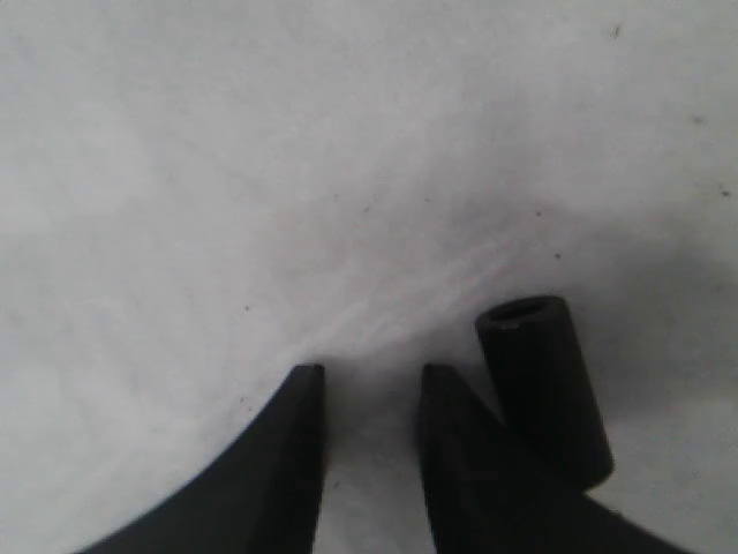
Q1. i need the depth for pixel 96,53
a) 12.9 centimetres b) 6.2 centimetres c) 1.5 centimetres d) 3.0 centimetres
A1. a)

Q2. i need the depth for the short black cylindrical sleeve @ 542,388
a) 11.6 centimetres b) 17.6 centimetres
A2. a)

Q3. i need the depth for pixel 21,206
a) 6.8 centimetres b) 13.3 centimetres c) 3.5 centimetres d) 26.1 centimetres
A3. b)

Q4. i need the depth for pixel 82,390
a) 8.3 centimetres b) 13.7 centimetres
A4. b)

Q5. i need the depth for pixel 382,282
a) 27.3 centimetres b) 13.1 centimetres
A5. b)

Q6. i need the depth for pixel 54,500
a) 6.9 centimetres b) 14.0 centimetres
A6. b)

